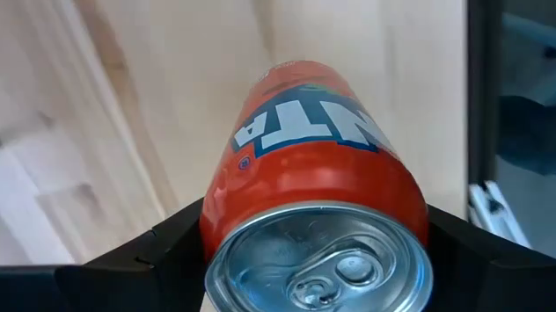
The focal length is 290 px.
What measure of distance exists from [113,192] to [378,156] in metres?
0.205

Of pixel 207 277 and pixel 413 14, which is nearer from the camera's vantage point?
pixel 207 277

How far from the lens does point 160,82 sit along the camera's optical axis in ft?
0.610

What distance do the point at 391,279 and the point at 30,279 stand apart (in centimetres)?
7.6

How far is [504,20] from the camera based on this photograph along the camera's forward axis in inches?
7.12

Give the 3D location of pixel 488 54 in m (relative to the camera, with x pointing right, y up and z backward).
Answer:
(0.140, 0.068, -0.187)

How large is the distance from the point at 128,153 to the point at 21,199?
92 millimetres

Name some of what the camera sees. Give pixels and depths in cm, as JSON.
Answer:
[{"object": "orange canned beverage", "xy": [317, 164], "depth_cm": 6.8}]

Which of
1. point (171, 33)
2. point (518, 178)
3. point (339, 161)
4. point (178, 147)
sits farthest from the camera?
point (518, 178)

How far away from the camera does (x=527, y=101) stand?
7.89 inches

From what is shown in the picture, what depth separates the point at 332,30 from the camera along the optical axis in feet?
0.585

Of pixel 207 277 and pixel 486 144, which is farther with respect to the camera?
pixel 486 144

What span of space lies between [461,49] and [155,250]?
0.212 m

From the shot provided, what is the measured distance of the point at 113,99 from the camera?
0.189 metres

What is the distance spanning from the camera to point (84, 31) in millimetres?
173

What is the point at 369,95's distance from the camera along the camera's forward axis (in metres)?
0.194

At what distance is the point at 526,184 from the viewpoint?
0.743ft

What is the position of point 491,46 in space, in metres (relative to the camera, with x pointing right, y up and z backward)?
(0.140, 0.072, -0.186)
